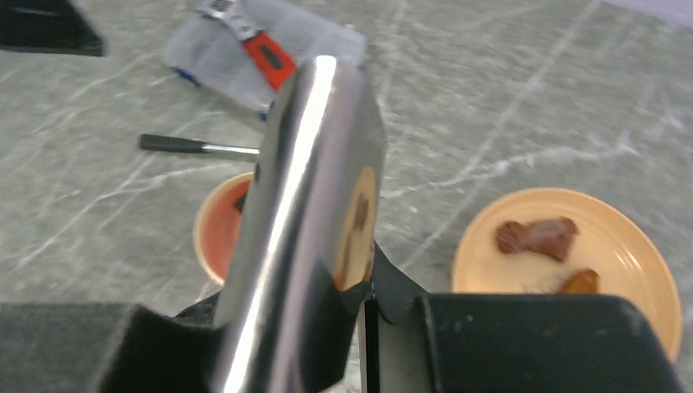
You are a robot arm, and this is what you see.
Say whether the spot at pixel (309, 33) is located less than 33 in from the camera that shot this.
yep

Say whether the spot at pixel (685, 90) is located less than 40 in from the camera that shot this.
yep

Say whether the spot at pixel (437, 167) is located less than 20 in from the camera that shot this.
yep

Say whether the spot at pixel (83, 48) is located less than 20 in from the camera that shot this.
yep

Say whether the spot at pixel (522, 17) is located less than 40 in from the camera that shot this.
yep

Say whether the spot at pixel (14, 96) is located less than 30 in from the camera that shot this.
yep

